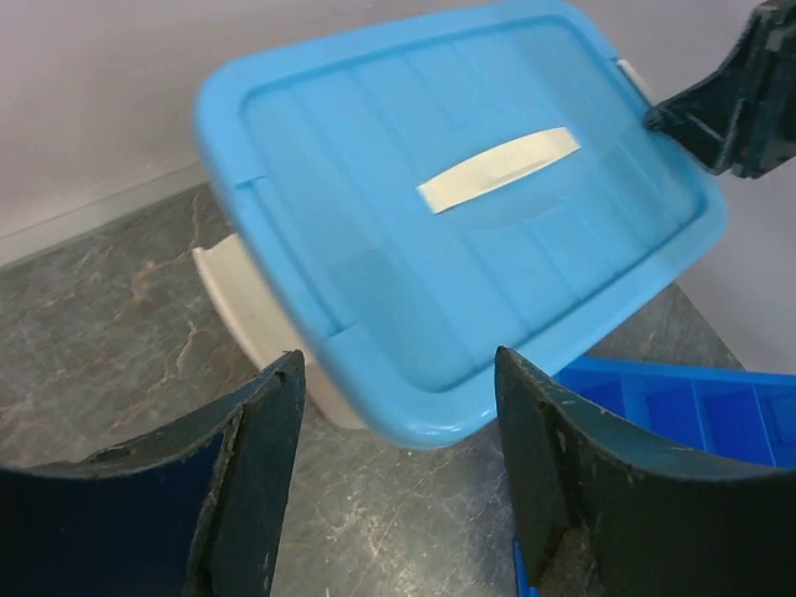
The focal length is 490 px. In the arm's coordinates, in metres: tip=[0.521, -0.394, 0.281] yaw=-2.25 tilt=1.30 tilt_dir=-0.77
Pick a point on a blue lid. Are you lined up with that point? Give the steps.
Blue lid: at (321, 133)
Where the gripper would land if lowered vertically: (346, 412)
Error right in the picture ≈ -0.022 m
Error up in the picture ≈ 0.150 m
Picture right, in the arm's axes = (cos(yaw), sin(yaw)) = (cos(-2.25), sin(-2.25)) = (-0.628, -0.778)
Picture up, in the arm's axes = (-sin(yaw), cos(yaw)) = (0.778, -0.628)
Move = error right × picture right + error up × picture up = -0.022 × (-0.628, -0.778) + 0.150 × (0.778, -0.628) = (0.131, -0.077) m
Goal = tip + move = (0.521, -0.394) + (0.131, -0.077) = (0.652, -0.471) m
Distance to move = √(0.131² + (-0.077)²) = 0.152 m
Lined up (within 0.02 m)? 0.152 ≥ 0.02, so no
